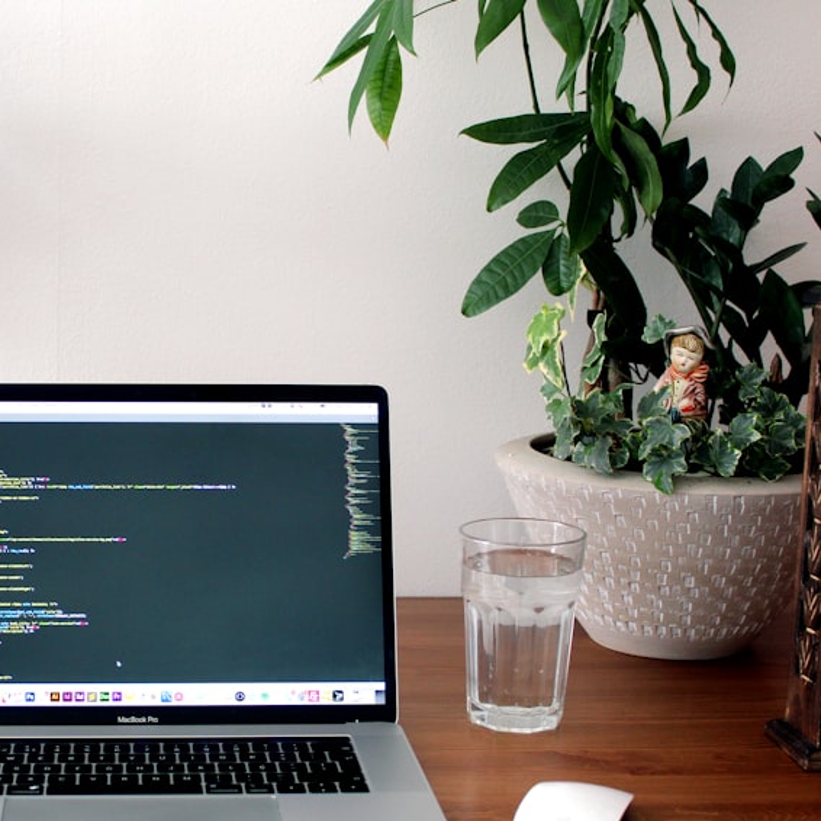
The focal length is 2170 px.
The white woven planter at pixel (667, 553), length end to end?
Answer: It comes to about 0.22 meters.
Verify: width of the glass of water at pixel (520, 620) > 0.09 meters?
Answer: no
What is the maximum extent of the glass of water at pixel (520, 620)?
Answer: Roughly 0.14 meters.
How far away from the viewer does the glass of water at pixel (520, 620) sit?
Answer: 1.45 meters or so.
